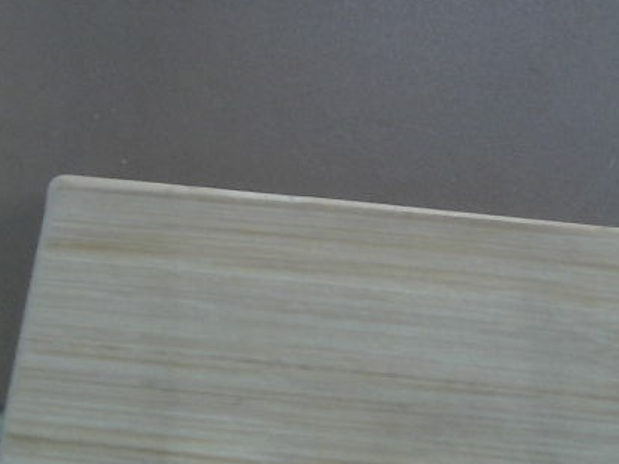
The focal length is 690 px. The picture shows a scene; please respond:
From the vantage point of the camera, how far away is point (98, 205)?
7.06 inches

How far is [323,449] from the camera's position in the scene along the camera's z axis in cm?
16.9

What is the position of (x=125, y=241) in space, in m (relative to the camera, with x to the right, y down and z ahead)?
(-0.047, 0.002, 0.177)

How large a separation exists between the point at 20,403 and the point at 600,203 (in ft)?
0.535

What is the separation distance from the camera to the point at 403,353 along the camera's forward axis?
17.2 cm

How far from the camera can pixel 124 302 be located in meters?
0.175

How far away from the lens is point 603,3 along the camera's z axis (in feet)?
0.670

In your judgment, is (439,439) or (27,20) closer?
(439,439)

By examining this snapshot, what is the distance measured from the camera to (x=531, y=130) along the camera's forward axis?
0.199 metres

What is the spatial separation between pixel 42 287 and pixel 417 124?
0.112 meters

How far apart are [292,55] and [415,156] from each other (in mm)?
48

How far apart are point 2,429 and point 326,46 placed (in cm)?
13.5

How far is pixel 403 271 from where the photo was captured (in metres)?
0.175

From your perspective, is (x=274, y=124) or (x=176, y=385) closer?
(x=176, y=385)

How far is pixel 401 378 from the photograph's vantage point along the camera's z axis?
171mm

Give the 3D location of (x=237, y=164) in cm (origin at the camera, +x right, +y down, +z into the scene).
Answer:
(-2.1, -2.0, 19.8)

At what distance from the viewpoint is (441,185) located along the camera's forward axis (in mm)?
197

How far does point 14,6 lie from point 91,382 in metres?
0.117

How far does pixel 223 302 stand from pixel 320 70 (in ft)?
0.248

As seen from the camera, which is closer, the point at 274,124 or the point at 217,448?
the point at 217,448

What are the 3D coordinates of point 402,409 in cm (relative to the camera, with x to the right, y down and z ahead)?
(2.3, 4.3, 17.0)
